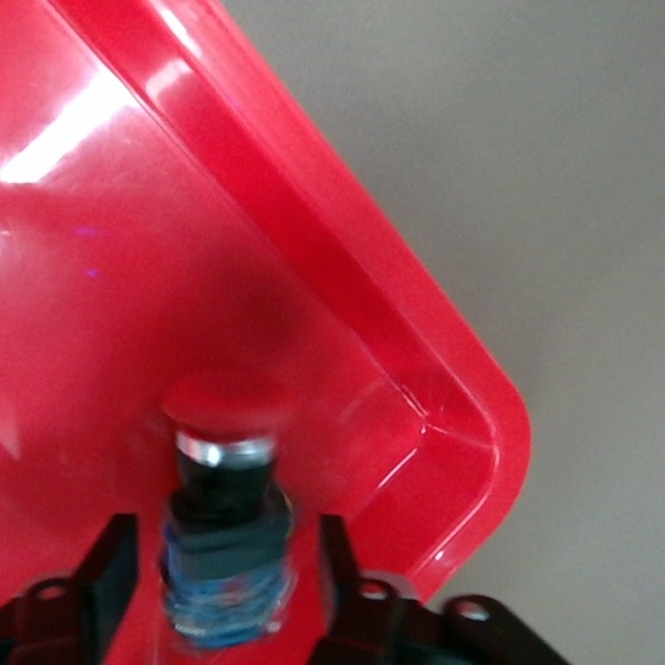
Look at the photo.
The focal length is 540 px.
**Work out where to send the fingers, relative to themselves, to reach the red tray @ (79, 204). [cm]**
3.9 centimetres to the left, 10.0 centimetres up, 0.9 centimetres back

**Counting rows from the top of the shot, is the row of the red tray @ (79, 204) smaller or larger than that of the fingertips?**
smaller

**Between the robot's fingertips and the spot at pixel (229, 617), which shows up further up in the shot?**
the robot's fingertips

